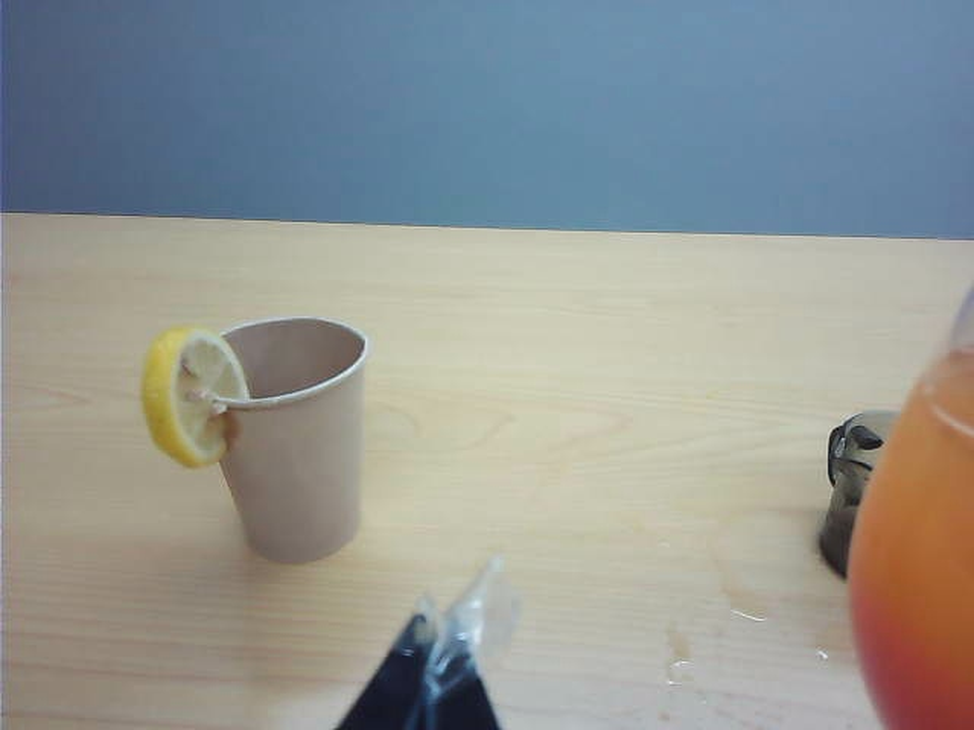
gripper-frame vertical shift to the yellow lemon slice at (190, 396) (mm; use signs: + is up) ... -52
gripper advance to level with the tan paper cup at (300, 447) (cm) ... 16
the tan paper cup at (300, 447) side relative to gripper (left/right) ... left
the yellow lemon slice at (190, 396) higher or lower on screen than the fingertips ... higher
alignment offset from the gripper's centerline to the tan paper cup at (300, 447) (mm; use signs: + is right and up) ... -73, -85
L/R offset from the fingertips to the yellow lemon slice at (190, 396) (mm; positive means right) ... -104
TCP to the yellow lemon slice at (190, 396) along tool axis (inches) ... 6
